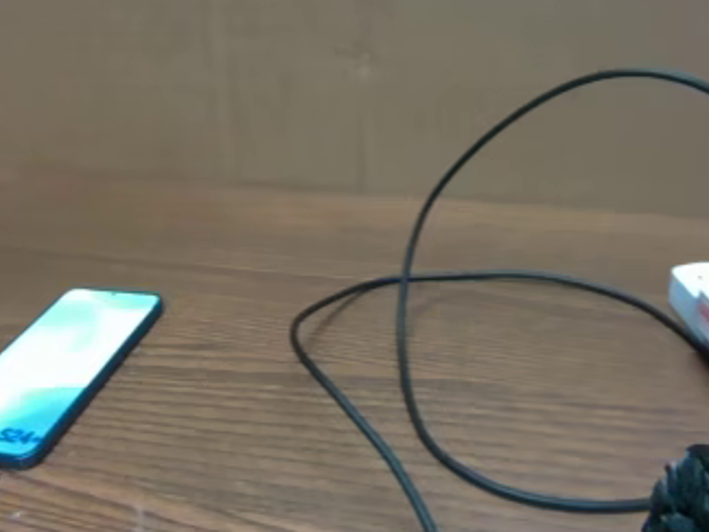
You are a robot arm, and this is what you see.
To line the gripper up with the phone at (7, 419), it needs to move 17.3 centimeters to the left.
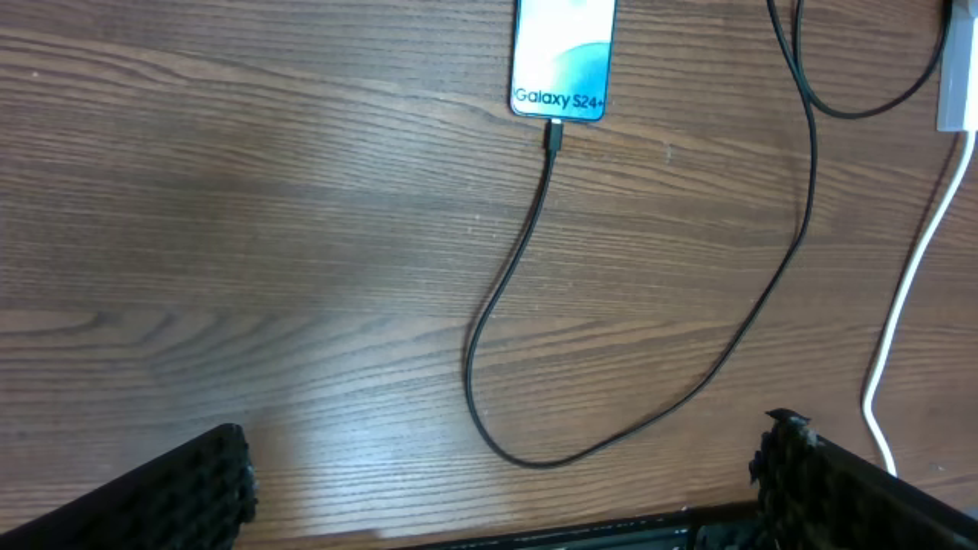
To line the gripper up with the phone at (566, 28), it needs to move 5.4 centimeters to the right.
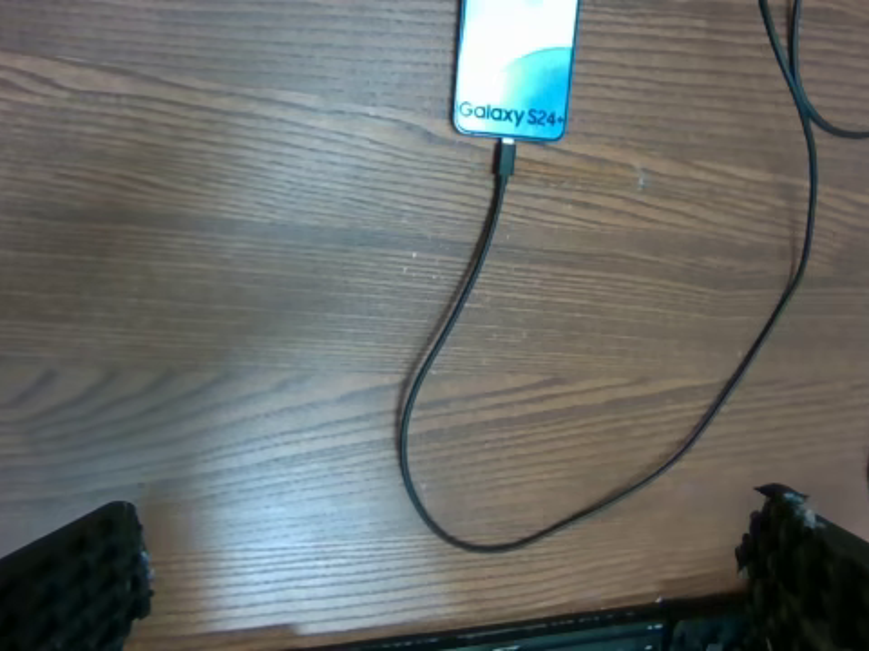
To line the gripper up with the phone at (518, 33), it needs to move 5.4 centimeters to the right.
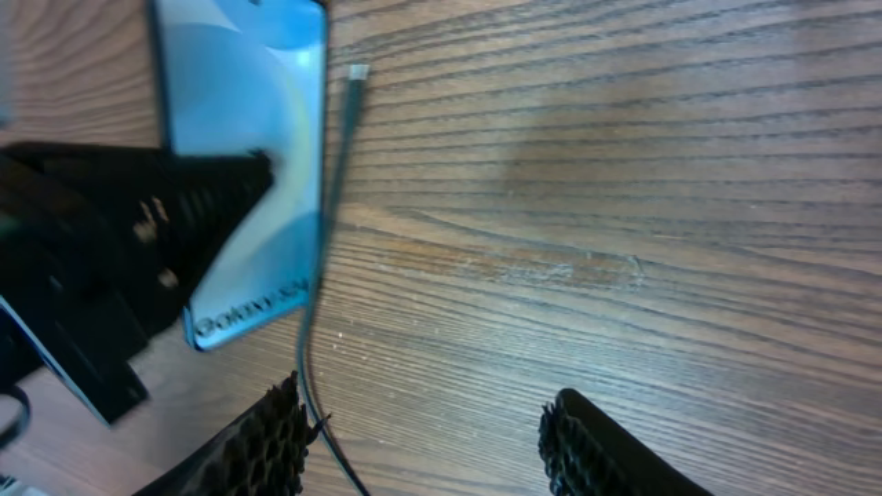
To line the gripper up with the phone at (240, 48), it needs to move 7.9 centimeters to the left.
